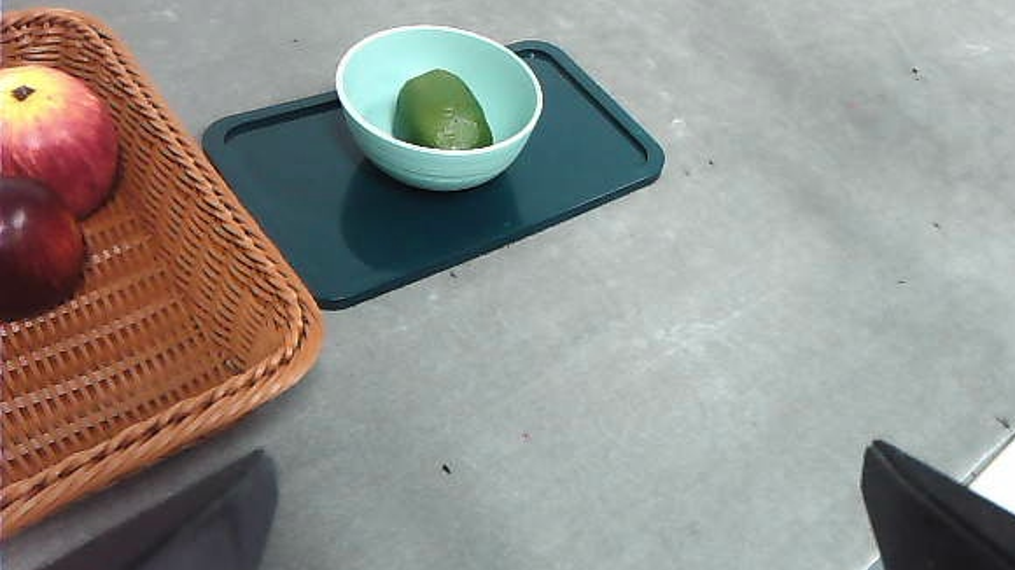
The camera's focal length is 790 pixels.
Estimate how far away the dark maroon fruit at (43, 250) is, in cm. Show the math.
Physical size ≈ 5.8 cm
Opposite edges: (43, 186), (43, 310)
Size in pixels = 310 − 186 = 124 px
Distance = focal length × physical size ÷ size in pixels = 790 × 5.8 ÷ 124 = 37.0 cm
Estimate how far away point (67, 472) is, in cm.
29.1
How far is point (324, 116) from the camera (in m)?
0.525
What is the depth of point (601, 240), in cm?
50.1
